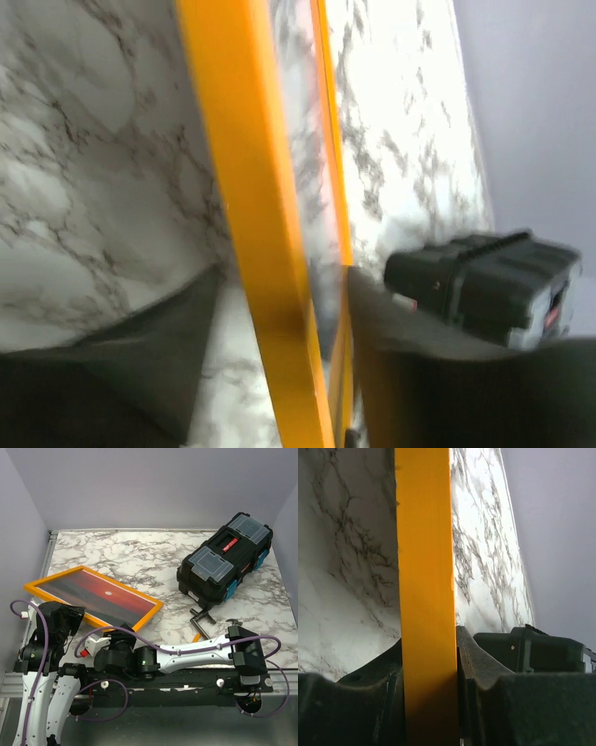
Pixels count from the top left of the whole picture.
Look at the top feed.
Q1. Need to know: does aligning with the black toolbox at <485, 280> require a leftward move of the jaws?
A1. No

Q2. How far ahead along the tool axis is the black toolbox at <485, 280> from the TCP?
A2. I'd say 17.4 cm.

